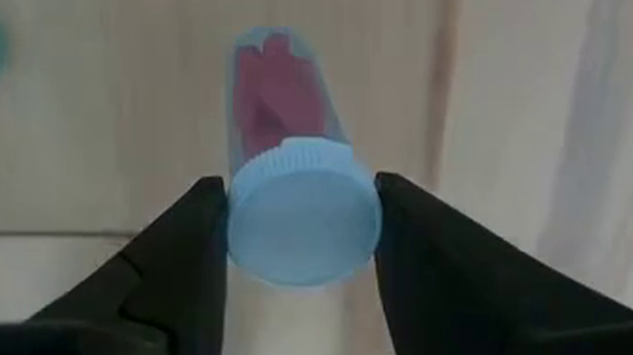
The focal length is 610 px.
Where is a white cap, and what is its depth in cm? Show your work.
Pixel: (305, 215)
Endpoints: (304, 138), (304, 286)
Span in pixels = 286 - 138 = 148 px
Physical span ≈ 2.5 cm
Depth = focal length * physical span / span in pixels = 610 * 2.5 / 148 = 10.3 cm
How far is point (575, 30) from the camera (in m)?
0.206
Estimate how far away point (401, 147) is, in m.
0.176
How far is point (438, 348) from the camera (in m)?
0.077
